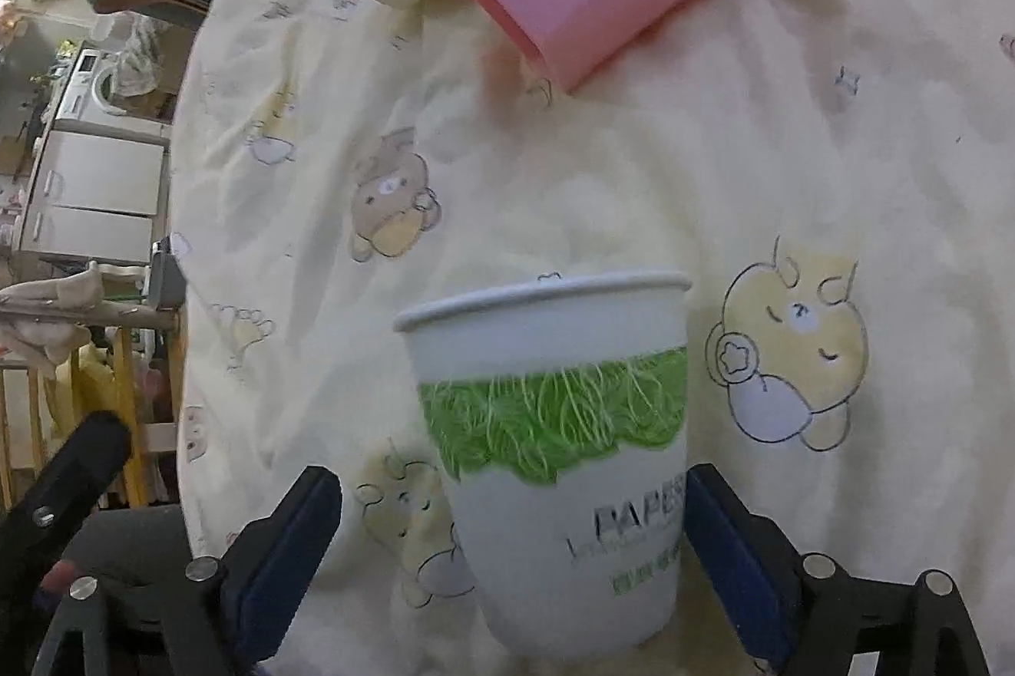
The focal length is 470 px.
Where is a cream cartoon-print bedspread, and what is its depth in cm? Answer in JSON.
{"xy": [880, 142], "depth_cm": 9.7}
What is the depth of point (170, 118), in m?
0.783
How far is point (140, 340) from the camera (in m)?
1.677
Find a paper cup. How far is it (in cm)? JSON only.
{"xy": [551, 388], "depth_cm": 8.2}
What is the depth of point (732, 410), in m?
0.117
